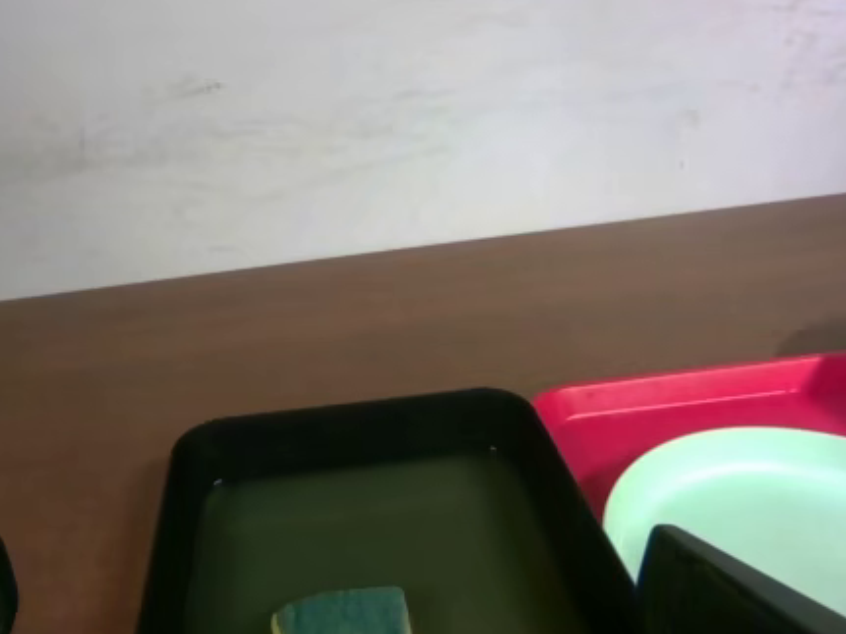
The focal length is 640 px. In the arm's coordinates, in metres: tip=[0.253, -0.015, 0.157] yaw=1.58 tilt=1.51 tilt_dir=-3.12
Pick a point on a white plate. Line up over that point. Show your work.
White plate: at (821, 505)
Where the gripper would land: below the picture
Offset right in the picture ≈ 0.220 m
Offset up in the picture ≈ 0.158 m
Picture right, in the arm's axes = (cos(yaw), sin(yaw)) = (cos(1.58), sin(1.58)) = (-0.009, 1.000)
Picture up, in the arm's axes = (-sin(yaw), cos(yaw)) = (-1.000, -0.009)
Move = offset right × picture right + offset up × picture up = 0.220 × (-0.009, 1.000) + 0.158 × (-1.000, -0.009) = (-0.160, 0.219) m
Target = tip + move = (0.253, -0.015) + (-0.160, 0.219) = (0.093, 0.204) m
Length of the move = √((-0.160)² + 0.219²) = 0.271 m
Lined up to begin with (within 0.02 m)? 0.271 ≥ 0.02, so no
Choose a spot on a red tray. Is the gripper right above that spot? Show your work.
Red tray: at (825, 393)
Where the gripper would land: below the picture
Offset right in the picture ≈ 0.280 m
Offset up in the picture ≈ 0.246 m
Picture right, in the arm's axes = (cos(yaw), sin(yaw)) = (cos(1.58), sin(1.58)) = (-0.009, 1.000)
Picture up, in the arm's axes = (-sin(yaw), cos(yaw)) = (-1.000, -0.009)
Move = offset right × picture right + offset up × picture up = 0.280 × (-0.009, 1.000) + 0.246 × (-1.000, -0.009) = (-0.249, 0.278) m
Target = tip + move = (0.253, -0.015) + (-0.249, 0.278) = (0.004, 0.263) m
Length of the move = √((-0.249)² + 0.278²) = 0.373 m
Lined up (within 0.02 m)? 0.373 ≥ 0.02, so no
